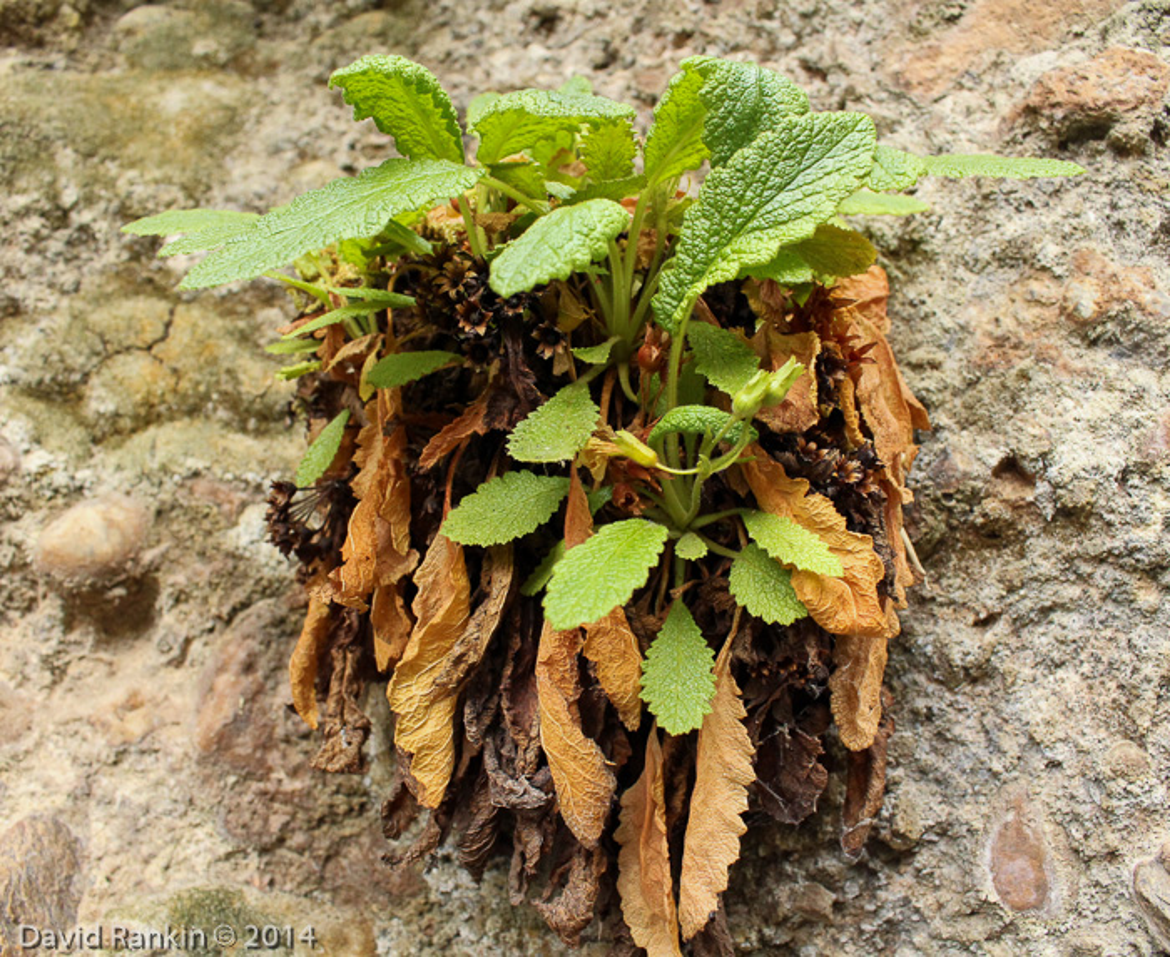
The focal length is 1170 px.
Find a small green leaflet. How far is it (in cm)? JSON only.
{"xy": [333, 216], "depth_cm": 32.8}
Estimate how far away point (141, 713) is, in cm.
43.3
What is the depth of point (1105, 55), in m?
0.421
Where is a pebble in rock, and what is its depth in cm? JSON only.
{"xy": [92, 540], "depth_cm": 43.5}
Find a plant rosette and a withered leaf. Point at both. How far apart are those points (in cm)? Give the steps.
Plant rosette: pixel (594, 471), depth ≈ 35.6 cm
Withered leaf: pixel (716, 802), depth ≈ 34.5 cm
Offset in the image plane ≈ 10.4 cm
Depth offset = 35.6 − 34.5 = 1.1 cm
Straight-line distance = √(offset in the image plane² + depth offset²) = √(10.4² + 1.1²) = 10.5 cm
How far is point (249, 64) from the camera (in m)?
0.529
